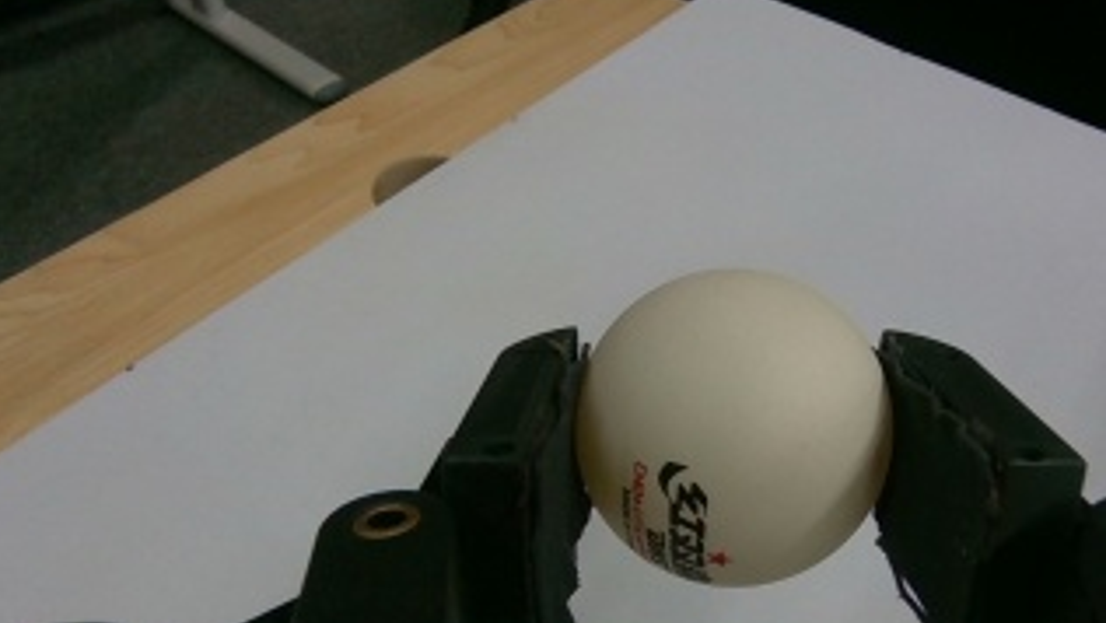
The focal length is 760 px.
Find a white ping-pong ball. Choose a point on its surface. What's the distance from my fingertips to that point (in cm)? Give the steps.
Where the fingertips would meet: at (723, 419), depth ~ 11.4 cm
White ping-pong ball: at (768, 442), depth ~ 7.8 cm
Ahead = object depth - fingertip depth = 7.8 - 11.4 = -3.6 cm
Right of the fingertips ~ 0.2 cm
Down from the fingertips ~ 0.0 cm
Straight-line distance = sqrt(ahead**2 + right**2 + down**2) = sqrt((-3.6)**2 + 0.2**2 + 0.0**2) = 3.6 cm
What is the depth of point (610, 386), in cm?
8.7
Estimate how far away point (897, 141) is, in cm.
39.2
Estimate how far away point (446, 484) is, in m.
0.07
